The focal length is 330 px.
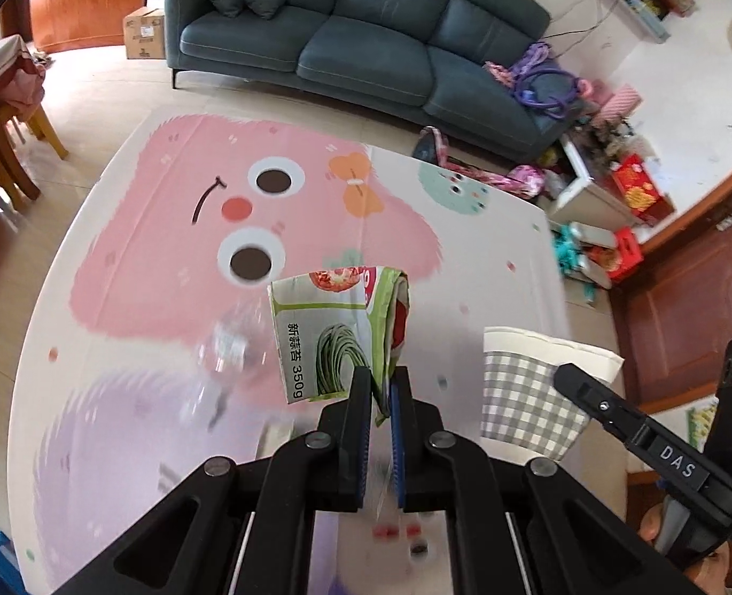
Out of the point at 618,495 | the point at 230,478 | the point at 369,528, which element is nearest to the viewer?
the point at 230,478

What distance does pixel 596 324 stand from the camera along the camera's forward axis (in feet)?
5.12

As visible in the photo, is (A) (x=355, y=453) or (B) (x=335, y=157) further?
(B) (x=335, y=157)

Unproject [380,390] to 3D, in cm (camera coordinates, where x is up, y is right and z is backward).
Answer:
(-3.4, 0.5, -11.9)

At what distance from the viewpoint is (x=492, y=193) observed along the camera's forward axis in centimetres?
50.6

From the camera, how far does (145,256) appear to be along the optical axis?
0.29 m

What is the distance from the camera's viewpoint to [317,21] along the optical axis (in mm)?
1234

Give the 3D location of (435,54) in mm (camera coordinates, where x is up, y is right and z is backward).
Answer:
(1314, 358, -1394)

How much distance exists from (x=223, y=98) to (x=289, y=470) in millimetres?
1838

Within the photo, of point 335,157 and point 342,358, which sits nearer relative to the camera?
point 342,358

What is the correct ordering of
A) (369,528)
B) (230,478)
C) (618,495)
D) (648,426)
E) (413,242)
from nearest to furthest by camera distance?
1. (230,478)
2. (648,426)
3. (369,528)
4. (413,242)
5. (618,495)

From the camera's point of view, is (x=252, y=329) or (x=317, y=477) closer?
(x=317, y=477)

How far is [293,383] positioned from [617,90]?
2777 mm

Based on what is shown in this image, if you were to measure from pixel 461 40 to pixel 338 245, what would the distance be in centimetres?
185.7

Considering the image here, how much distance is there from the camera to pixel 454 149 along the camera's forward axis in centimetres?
158.6

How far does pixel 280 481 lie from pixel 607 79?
2923 millimetres

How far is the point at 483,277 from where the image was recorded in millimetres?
421

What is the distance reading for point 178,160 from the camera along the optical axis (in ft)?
1.16

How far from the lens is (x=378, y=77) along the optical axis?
1.22 m

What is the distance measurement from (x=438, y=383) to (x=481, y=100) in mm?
1473

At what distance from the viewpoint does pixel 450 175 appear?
1.607 ft

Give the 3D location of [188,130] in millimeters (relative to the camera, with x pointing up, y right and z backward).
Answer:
(236, -259, -378)

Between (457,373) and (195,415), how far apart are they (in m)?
0.27
